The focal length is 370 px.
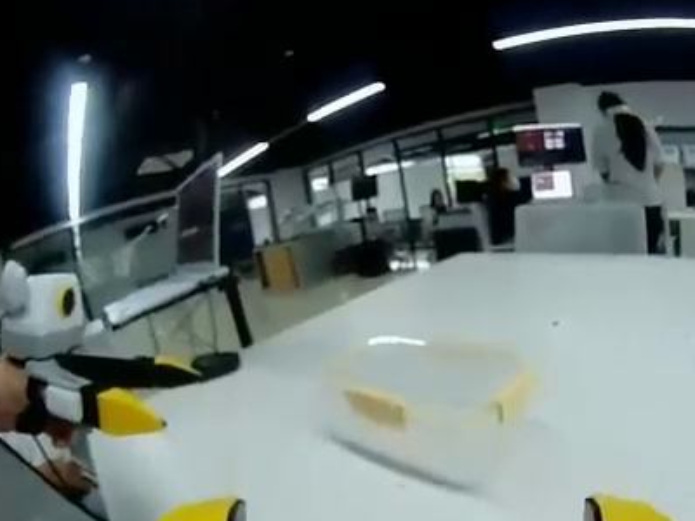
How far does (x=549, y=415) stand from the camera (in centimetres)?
27.8

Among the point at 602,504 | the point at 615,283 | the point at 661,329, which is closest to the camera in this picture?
the point at 602,504

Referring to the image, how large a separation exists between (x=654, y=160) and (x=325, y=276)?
4.293 meters

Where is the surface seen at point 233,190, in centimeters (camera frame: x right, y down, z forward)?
(-179.9, -114.4, 557.0)

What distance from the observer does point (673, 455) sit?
0.169m

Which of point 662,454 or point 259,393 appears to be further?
point 259,393

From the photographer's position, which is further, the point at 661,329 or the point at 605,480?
the point at 661,329

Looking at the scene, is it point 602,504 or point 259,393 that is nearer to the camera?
point 602,504

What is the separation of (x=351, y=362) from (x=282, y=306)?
13.057 feet

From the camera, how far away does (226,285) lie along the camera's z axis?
2.944 feet

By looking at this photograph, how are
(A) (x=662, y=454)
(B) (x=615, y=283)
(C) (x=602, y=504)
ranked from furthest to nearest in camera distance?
(B) (x=615, y=283) → (A) (x=662, y=454) → (C) (x=602, y=504)

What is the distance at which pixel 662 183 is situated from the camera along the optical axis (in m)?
1.887

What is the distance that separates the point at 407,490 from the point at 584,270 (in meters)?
0.760

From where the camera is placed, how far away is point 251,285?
545.8 cm

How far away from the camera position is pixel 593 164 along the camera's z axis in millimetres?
2042

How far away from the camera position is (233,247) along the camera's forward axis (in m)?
5.451

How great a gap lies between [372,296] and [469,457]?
63.9 cm

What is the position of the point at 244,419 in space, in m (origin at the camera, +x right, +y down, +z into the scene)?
(-0.132, 0.185, 0.406)

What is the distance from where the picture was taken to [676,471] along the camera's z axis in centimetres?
15.3

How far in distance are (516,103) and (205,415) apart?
5714 millimetres

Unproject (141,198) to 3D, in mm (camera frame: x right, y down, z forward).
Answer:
(-3151, -1059, 4970)

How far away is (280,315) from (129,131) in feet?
9.851

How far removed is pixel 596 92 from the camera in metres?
4.043
